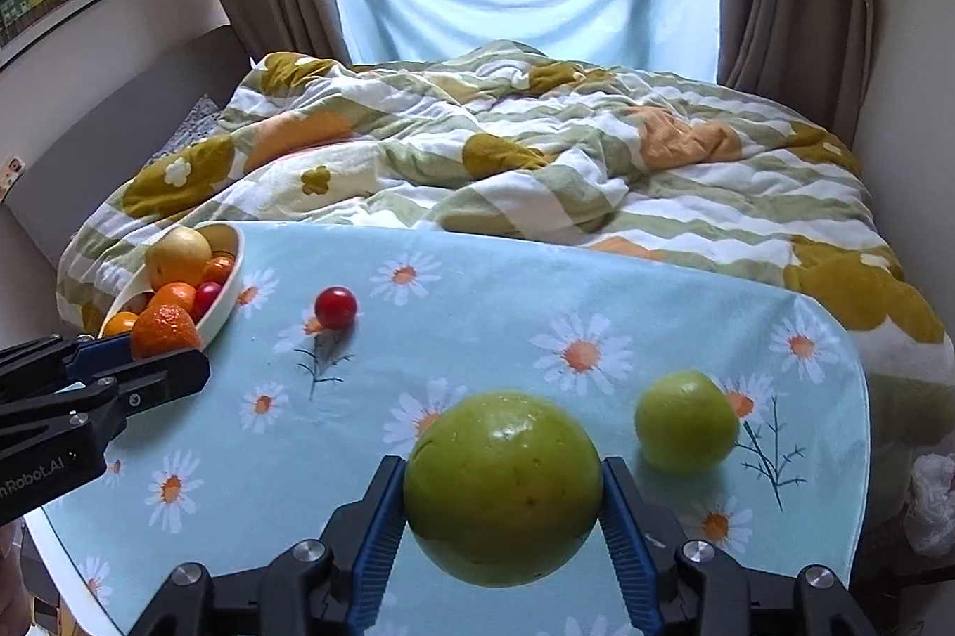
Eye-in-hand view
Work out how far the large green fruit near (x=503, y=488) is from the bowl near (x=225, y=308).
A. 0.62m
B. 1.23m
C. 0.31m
C
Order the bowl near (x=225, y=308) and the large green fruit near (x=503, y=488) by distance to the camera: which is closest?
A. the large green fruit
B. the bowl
A
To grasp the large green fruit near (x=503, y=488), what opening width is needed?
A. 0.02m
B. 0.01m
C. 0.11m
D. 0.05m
D
